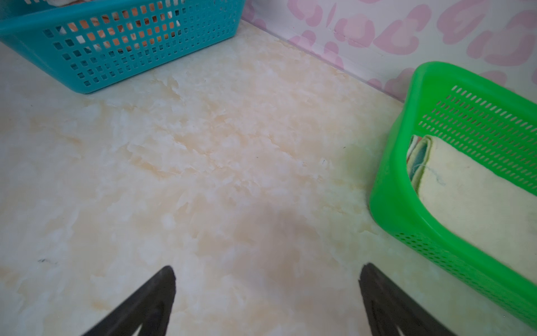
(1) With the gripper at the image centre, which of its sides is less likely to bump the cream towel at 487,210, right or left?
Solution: left
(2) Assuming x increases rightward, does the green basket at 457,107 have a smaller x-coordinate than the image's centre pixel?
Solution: no
